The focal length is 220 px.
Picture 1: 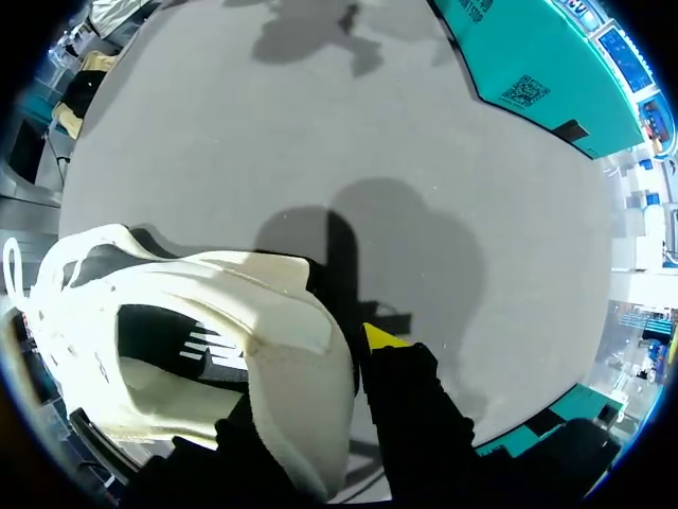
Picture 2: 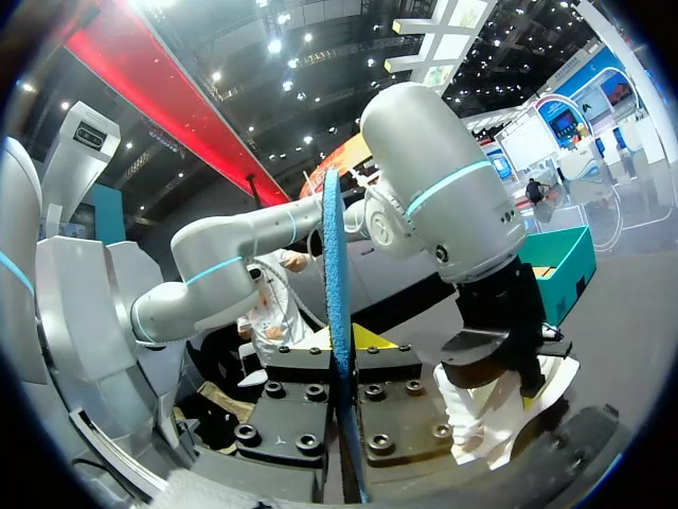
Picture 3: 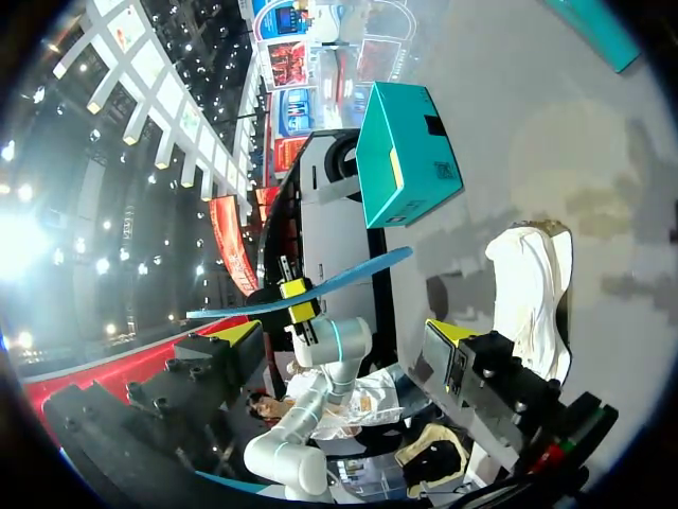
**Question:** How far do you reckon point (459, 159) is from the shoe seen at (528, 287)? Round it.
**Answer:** about 13 in

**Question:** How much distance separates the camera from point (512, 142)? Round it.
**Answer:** about 10 in

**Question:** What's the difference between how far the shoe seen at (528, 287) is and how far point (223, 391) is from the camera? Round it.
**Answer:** about 5 in

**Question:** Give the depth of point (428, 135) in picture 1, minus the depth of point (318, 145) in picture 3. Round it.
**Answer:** -108 in

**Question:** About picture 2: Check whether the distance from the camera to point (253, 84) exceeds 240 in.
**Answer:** no

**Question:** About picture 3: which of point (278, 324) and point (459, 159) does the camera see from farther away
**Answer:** point (459, 159)

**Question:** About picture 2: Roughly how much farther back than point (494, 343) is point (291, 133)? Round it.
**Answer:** about 226 in

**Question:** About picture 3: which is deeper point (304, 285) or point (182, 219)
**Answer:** point (182, 219)

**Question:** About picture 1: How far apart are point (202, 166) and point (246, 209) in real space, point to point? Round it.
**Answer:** about 2 in

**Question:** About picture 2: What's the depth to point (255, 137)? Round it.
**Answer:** about 215 in

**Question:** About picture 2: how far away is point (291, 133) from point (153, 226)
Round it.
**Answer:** about 213 in

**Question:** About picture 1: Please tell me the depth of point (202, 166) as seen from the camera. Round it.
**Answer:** about 6 in

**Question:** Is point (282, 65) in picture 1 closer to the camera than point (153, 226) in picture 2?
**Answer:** yes

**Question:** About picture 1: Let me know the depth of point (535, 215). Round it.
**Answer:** about 6 in

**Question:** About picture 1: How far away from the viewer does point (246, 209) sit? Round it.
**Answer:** about 6 in

